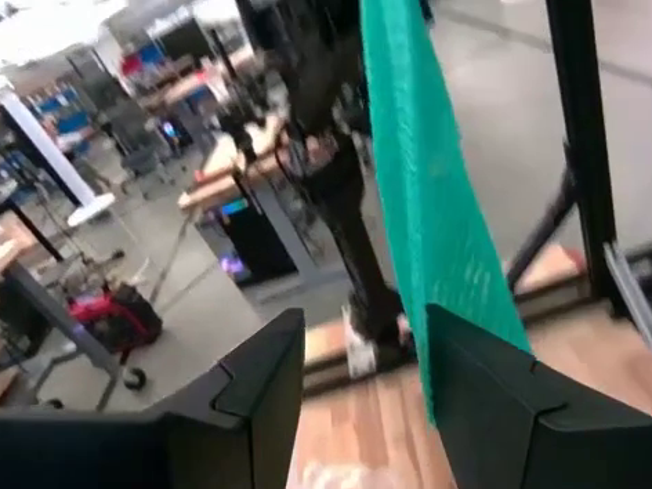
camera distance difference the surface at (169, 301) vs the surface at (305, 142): 239.7 cm.
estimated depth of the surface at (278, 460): 7.1 cm.
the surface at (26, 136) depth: 282.3 cm.
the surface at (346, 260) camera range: 66.1 cm.
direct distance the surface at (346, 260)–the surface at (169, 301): 251.8 cm.
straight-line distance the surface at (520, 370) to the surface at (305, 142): 47.5 cm.
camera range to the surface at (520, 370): 7.0 cm.
